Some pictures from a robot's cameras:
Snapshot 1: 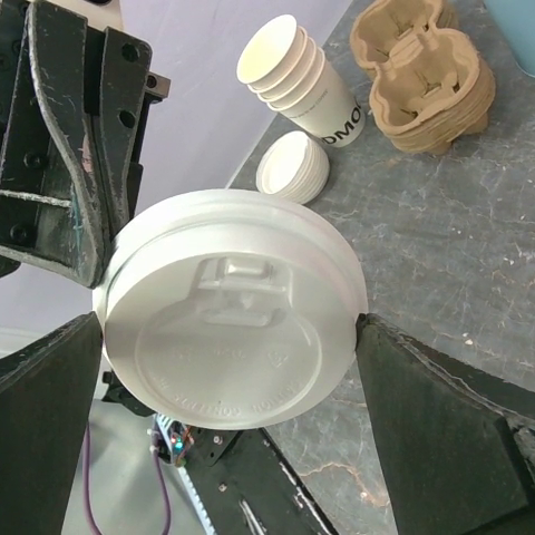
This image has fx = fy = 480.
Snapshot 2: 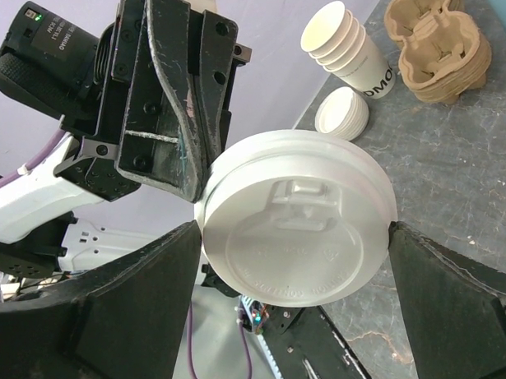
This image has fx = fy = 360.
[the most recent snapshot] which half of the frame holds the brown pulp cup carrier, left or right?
Right.
